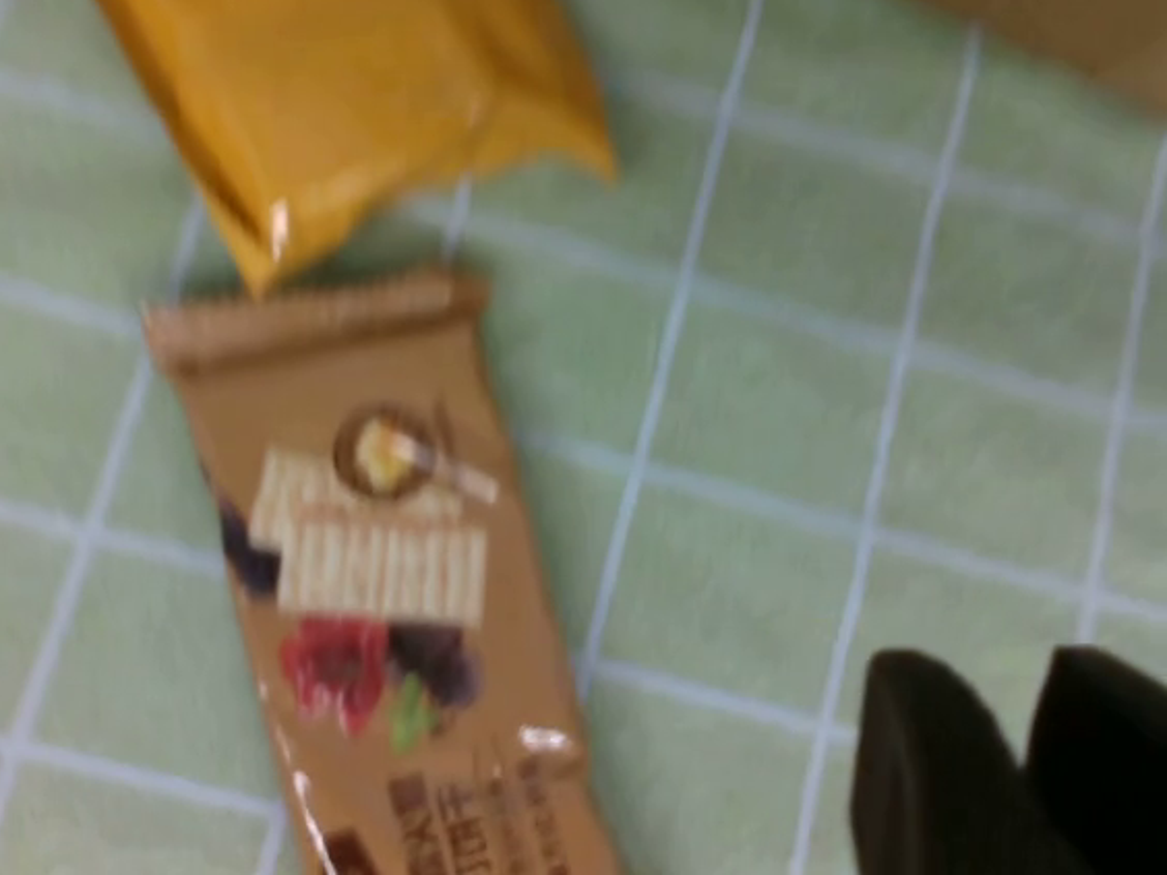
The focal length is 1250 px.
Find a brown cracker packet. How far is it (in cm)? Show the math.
Location: (410, 662)
Edges: (240, 625), (536, 556)
Size in pixels = √((536 - 240)² + (625 - 556)²) = 304 px
Real size ≈ 5.2 cm
Distance = focal length · real size / size in pixels = 1250 · 5.2 / 304 = 21.4 cm
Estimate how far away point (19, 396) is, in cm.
22.2
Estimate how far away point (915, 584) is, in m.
0.245
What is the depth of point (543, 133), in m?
0.230
